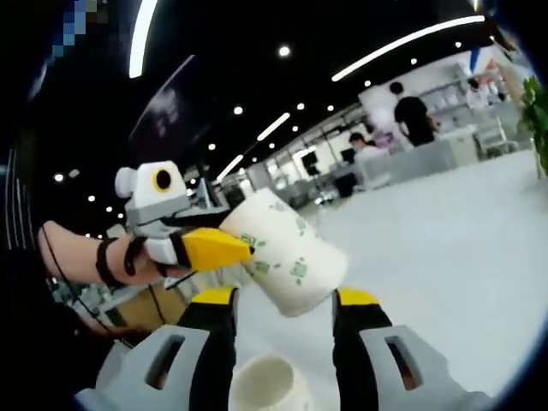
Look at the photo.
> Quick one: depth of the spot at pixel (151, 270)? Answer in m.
0.188 m.
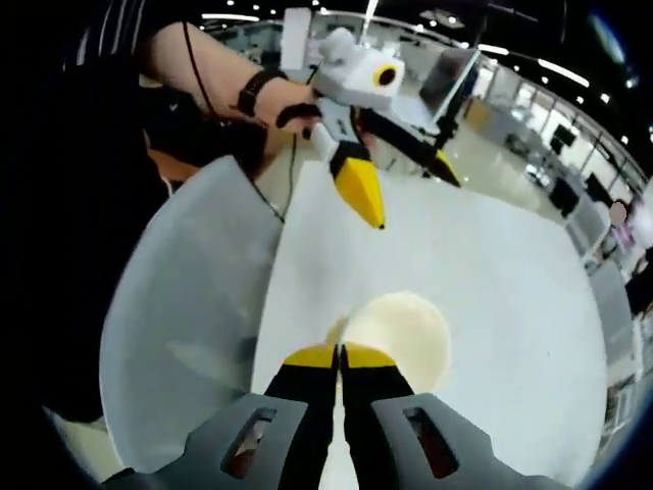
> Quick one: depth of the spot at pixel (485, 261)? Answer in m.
0.404 m.
